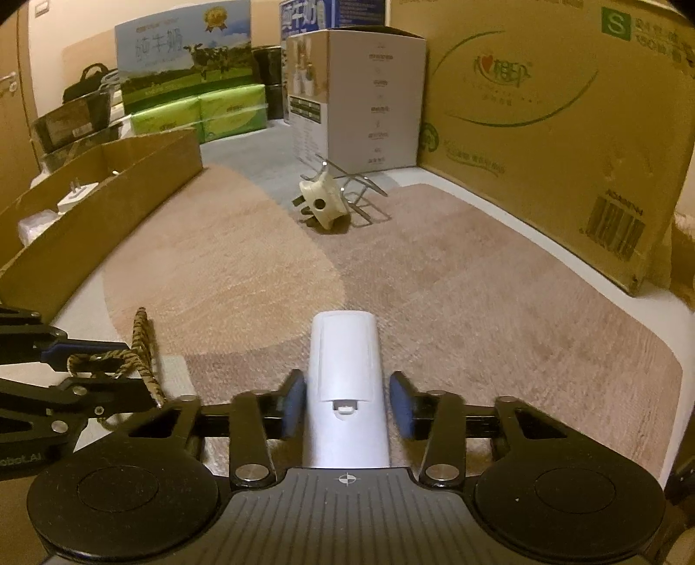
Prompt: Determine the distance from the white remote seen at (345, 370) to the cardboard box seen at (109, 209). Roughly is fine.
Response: 28 cm

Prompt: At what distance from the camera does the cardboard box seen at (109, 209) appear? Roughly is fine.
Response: 25 cm

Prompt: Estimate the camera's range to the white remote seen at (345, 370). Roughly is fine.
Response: 14 cm

